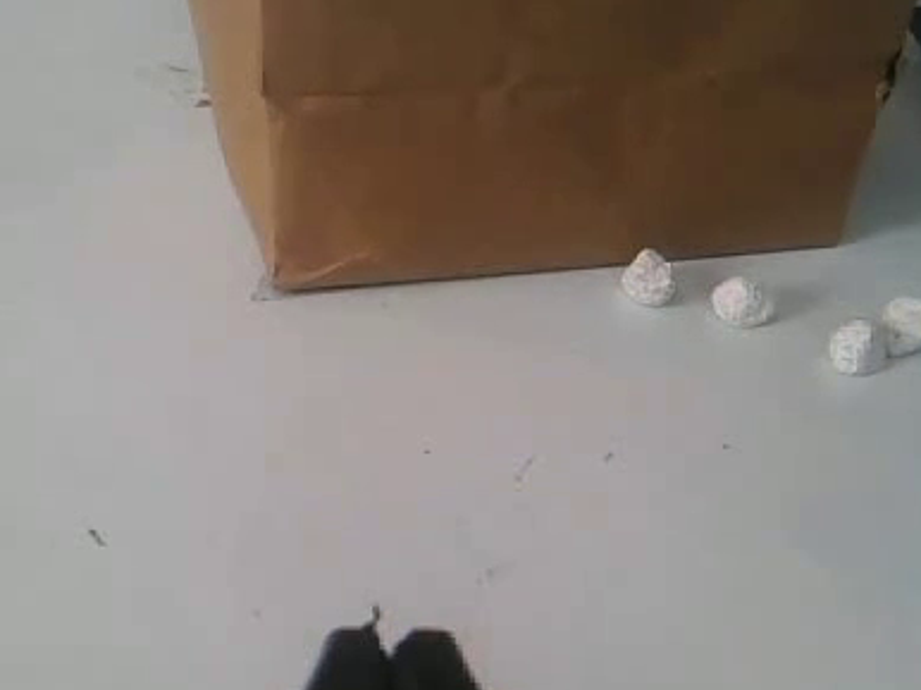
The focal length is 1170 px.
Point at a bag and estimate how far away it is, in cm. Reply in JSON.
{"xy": [478, 77], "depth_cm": 35.8}
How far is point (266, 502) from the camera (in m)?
0.34
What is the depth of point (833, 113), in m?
0.40
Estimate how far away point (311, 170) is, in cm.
37.4
